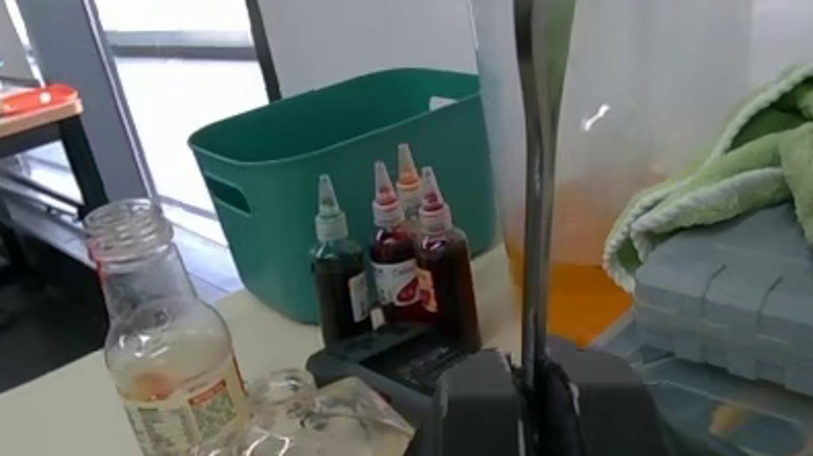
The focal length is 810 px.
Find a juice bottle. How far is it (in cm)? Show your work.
Location: (393, 241)
Edges: (380, 162), (401, 321)
Span in the image = √((401 - 380)² + (321 - 162)²) = 160 px
True span ≈ 11.4 cm
Distance = focal length × true span / span in the image = 810 × 11.4 / 160 = 57.7 cm
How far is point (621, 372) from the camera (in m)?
0.081
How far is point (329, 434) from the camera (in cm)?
32.8
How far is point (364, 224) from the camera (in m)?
0.622
